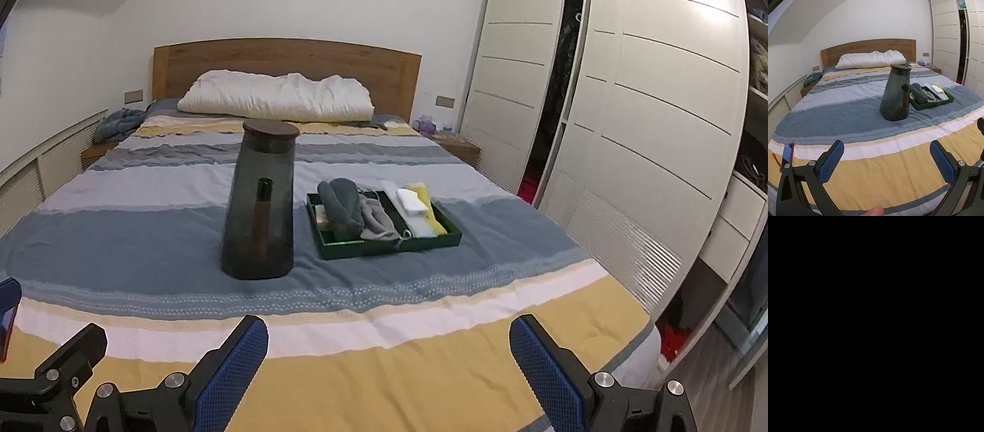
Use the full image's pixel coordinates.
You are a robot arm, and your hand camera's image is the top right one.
The depth at point x=903, y=40 is 1.57 metres.
The depth at the bed at x=868, y=174 is 0.25 metres.
Between point x=920, y=62 and point x=877, y=27, the one that lies farther from the camera is point x=920, y=62.
As far as I can tell, point x=923, y=141 is 0.33 metres from the camera.
The camera's distance to point x=910, y=66 comes out to 1.43 metres.
Point x=932, y=149 is at a depth of 0.10 metres.
From the lens, point x=838, y=71 is about 1.30 metres away.
